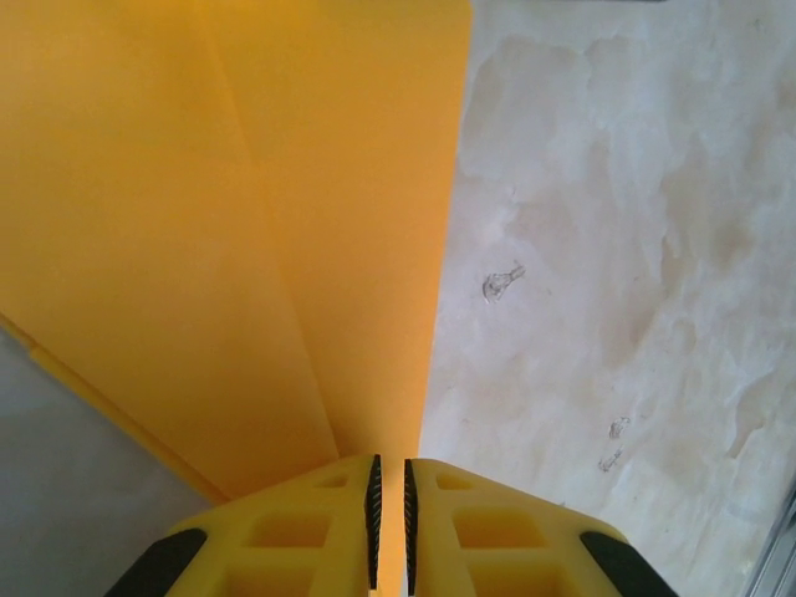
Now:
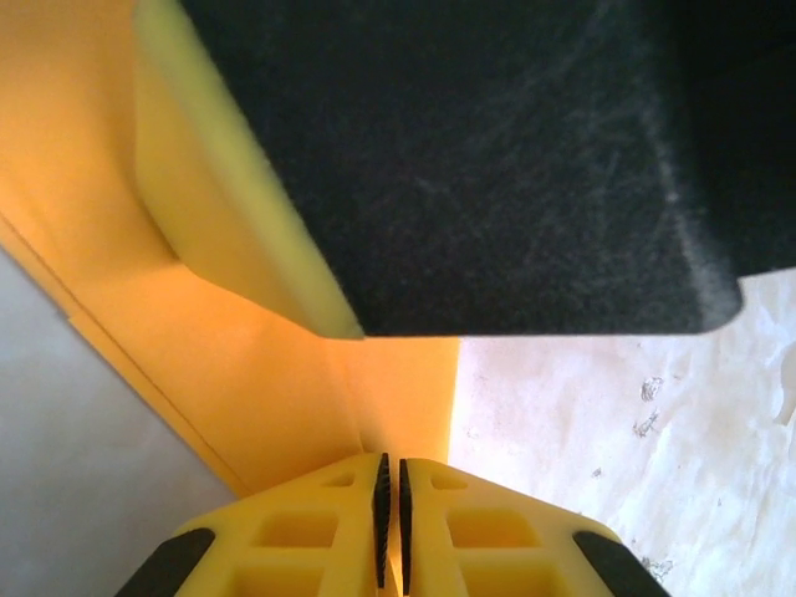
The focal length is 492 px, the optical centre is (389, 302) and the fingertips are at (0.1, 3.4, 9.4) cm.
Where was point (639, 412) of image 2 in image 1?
[606, 449]
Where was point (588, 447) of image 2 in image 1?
[556, 482]
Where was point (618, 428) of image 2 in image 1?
[585, 464]
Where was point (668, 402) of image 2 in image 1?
[633, 440]
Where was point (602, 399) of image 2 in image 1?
[573, 439]
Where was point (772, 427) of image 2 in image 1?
[723, 460]
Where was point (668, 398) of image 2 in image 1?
[633, 436]
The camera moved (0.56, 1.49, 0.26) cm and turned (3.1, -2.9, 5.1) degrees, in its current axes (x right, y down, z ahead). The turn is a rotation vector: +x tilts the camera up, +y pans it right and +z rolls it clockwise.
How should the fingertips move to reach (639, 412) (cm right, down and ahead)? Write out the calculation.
Same point in image 1: (606, 449)
Lens distortion: small
Without the rotation = (606, 449) rotated by (-3.1, 2.9, -5.1) degrees = (655, 461)
Parallax in y = 461 - 412 = 49 px
Pixels from centre = 461 - 302 = 159 px
Depth = (focal length * move down - pixels from centre * move ahead) / parallax = (492 * 1.49 - 159 * 0.26) / 49 = (733.08 - 41.34) / 49 = 691.74 / 49 = 14.1 cm
Right of the camera = (x - centre x) * depth / focal length = (639 - 389) * 14.1 / 492 = 7.2 cm
Down from the camera = (y - centre y) * depth / focal length = (412 - 302) * 14.1 / 492 = 3.2 cm
Offset = (right, down, depth) - fingertips = (7.2, 3.2, 14.1) - (0.1, 3.4, 9.4) = (7.1, -0.2, 4.7) cm
Between the fingers? no
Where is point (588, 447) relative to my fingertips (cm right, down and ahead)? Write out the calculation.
Same point in image 1: (556, 482)
Lens distortion: small
Without the rotation = (556, 482) rotated by (-3.1, 2.9, -5.1) degrees = (605, 499)
Parallax in y = 499 - 447 = 52 px
Pixels from centre = 499 - 302 = 197 px
Depth = (focal length * move down - pixels from centre * move ahead) / parallax = (492 * 1.49 - 197 * 0.26) / 52 = (733.08 - 51.22) / 52 = 681.86 / 52 = 13.1 cm
Right of the camera = (x - centre x) * depth / focal length = (588 - 389) * 13.1 / 492 = 5.3 cm
Down from the camera = (y - centre y) * depth / focal length = (447 - 302) * 13.1 / 492 = 3.9 cm
Offset = (right, down, depth) - fingertips = (5.3, 3.9, 13.1) - (0.1, 3.4, 9.4) = (5.2, 0.5, 3.7) cm
Between the fingers? no
